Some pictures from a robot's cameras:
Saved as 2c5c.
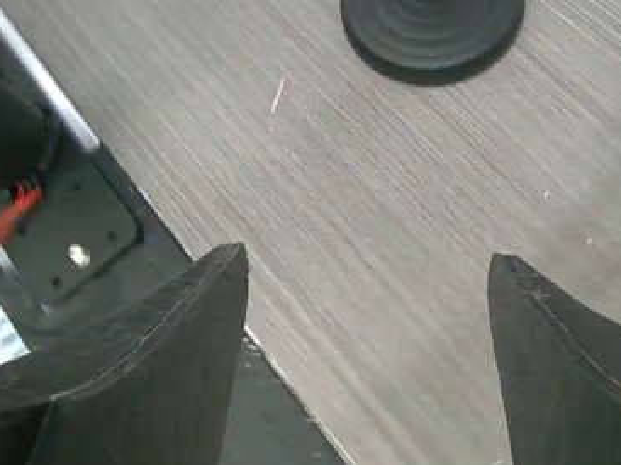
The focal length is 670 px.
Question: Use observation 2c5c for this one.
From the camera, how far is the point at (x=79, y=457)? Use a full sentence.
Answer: From the look of it, the point at (x=79, y=457) is 71 millimeters from the camera.

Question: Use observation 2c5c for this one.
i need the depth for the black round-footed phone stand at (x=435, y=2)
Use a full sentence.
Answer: Relative to the camera, the black round-footed phone stand at (x=435, y=2) sits at a depth of 378 millimeters.

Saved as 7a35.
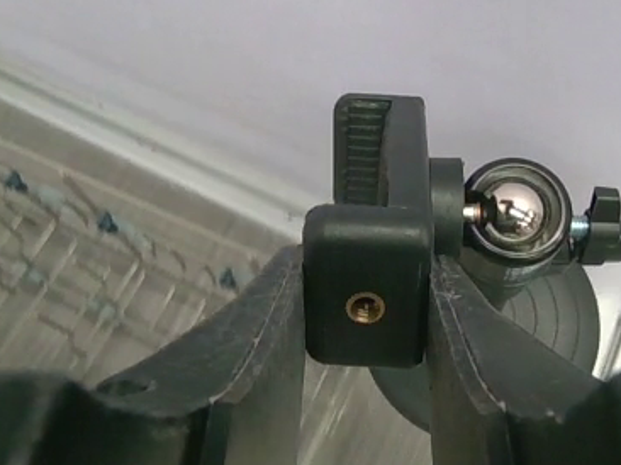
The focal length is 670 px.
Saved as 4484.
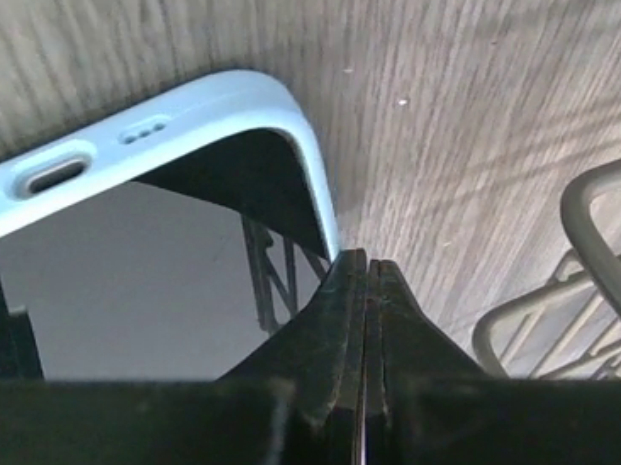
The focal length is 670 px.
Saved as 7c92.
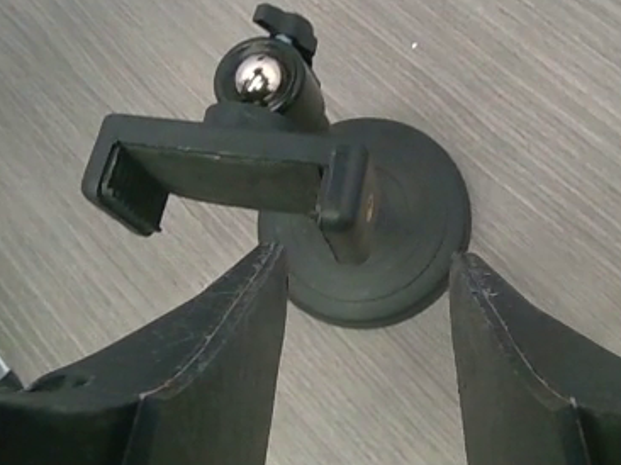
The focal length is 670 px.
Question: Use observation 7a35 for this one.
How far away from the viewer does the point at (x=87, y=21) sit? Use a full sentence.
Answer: The camera sees the point at (x=87, y=21) at a depth of 556 millimeters.

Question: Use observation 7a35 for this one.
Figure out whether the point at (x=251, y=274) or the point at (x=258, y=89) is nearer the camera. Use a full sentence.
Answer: For the point at (x=258, y=89) versus the point at (x=251, y=274), closer to the camera is the point at (x=258, y=89).

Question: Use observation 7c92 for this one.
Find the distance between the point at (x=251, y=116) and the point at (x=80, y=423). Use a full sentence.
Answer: The point at (x=251, y=116) and the point at (x=80, y=423) are 133 millimeters apart.

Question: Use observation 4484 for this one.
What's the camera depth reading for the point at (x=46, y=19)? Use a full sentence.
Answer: Seen from the camera, the point at (x=46, y=19) lies at a depth of 87 millimeters.

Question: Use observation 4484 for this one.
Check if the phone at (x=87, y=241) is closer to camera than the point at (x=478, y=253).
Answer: yes

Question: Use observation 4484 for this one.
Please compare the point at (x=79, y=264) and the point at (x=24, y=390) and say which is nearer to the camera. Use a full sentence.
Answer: Comparing how far the point at (x=79, y=264) and the point at (x=24, y=390) are from the camera, the nearer is the point at (x=24, y=390).

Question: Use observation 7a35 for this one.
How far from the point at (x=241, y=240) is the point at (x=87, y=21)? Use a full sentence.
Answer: Measured in 3D, the distance from the point at (x=87, y=21) to the point at (x=241, y=240) is 225 millimeters.

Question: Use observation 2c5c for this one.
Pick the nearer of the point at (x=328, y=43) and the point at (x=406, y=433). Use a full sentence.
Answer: For the point at (x=328, y=43) versus the point at (x=406, y=433), closer to the camera is the point at (x=406, y=433).

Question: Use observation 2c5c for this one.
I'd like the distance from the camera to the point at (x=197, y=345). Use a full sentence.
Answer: Measured from the camera, the point at (x=197, y=345) is 113 millimeters away.

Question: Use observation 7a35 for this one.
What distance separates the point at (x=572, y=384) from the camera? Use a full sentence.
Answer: The distance between the lens and the point at (x=572, y=384) is 74 millimeters.

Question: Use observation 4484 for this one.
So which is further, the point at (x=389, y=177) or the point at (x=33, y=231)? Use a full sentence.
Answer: Of the point at (x=389, y=177) and the point at (x=33, y=231), the one farther from the camera is the point at (x=389, y=177).

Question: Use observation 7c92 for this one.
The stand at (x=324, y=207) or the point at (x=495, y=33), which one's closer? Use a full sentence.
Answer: Between the stand at (x=324, y=207) and the point at (x=495, y=33), the nearer to the camera turns out to be the stand at (x=324, y=207).

